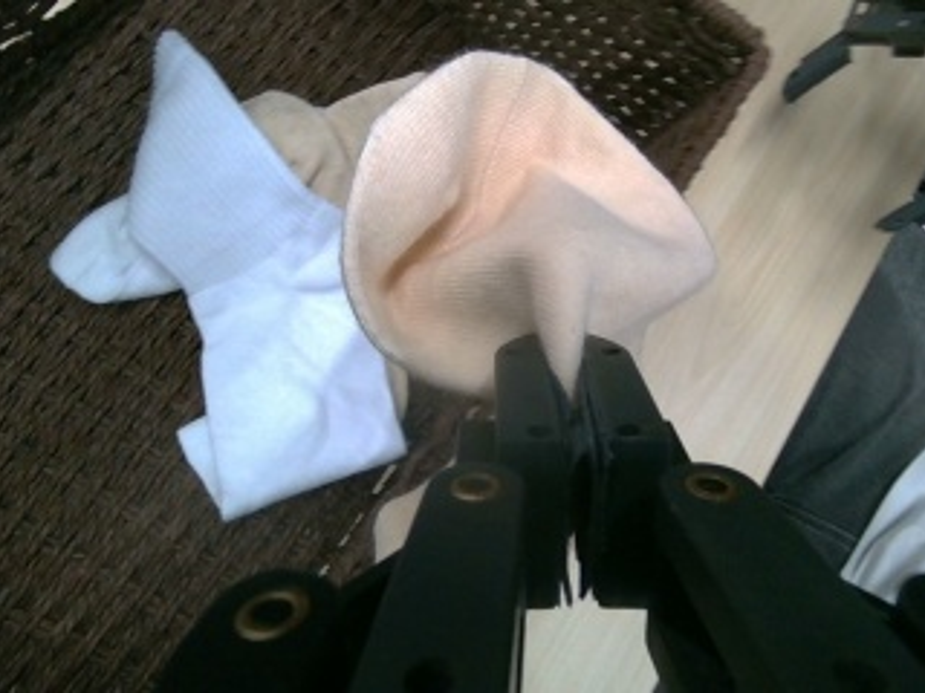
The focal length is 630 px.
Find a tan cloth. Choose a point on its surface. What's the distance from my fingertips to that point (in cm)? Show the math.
Where the fingertips would meet: at (551, 388), depth ≈ 11.4 cm
Tan cloth: at (524, 232), depth ≈ 11.8 cm
Forward = object depth − fingertip depth = 11.8 − 11.4 = 0.4 cm
Right of the fingertips ≈ -0.5 cm
Down from the fingertips ≈ -2.9 cm
Total distance = √(forward² + right² + down²) = √(0.4² + (-0.5)² + (-2.9)²) = 3.0 cm
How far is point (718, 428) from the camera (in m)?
0.361
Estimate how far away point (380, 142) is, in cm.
9.9
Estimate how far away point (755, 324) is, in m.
0.379
